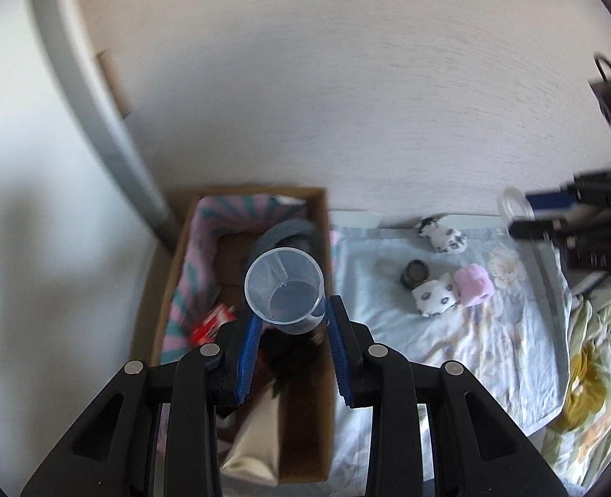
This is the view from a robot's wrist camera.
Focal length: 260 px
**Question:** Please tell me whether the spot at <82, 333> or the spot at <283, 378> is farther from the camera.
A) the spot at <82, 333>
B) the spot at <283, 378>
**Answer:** B

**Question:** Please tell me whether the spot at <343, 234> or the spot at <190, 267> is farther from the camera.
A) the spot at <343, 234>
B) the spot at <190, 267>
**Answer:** A

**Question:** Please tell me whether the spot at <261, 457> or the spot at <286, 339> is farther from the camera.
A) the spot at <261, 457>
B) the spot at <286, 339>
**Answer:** B

